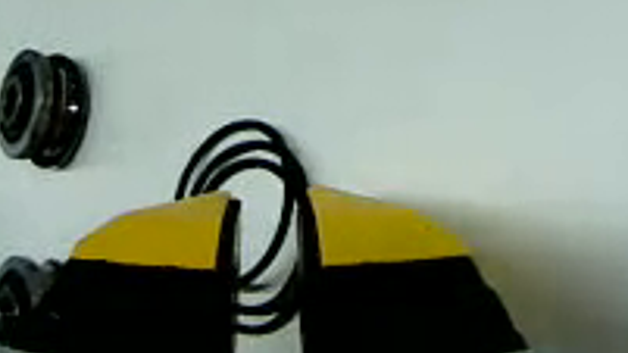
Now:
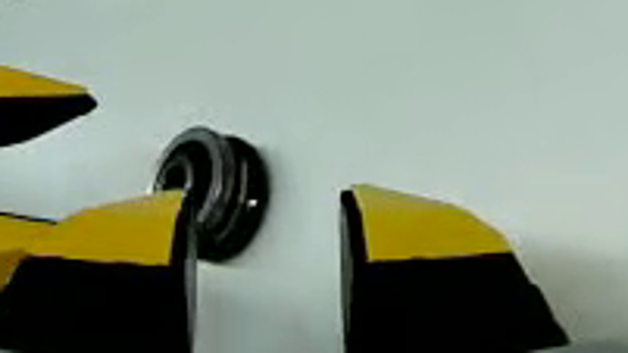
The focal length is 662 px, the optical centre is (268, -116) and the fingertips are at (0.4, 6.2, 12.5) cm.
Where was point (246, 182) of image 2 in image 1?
[65, 91]
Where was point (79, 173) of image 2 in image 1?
out of view
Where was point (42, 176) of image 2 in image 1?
out of view
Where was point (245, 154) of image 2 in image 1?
[64, 67]
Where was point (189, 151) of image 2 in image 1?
[19, 74]
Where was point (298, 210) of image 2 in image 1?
[109, 110]
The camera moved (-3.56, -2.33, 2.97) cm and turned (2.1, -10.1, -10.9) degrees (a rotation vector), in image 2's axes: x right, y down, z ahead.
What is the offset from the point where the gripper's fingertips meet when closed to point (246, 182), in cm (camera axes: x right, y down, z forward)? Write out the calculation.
In image 1: (65, 91)
Lens distortion: too large to triangulate
Depth: about 18.7 cm
Right of the camera: about -0.7 cm
Down from the camera: about 9.1 cm
From the fingertips = (right, down, depth) - fingertips = (-0.7, 9.1, 18.7) - (0.4, 6.2, 12.5) = (-1.1, 2.9, 6.2) cm
If I closed now, would that point be between the fingertips? no
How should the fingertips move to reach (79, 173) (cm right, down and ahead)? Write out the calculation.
In image 1: out of view, so can't triangulate
Depth: about 28.9 cm
Right of the camera: about -9.1 cm
Down from the camera: about 14.0 cm
From the fingertips = (right, down, depth) - fingertips = (-9.1, 14.0, 28.9) - (0.4, 6.2, 12.5) = (-9.5, 7.8, 16.4) cm
If I closed now, would that point be between the fingertips? no
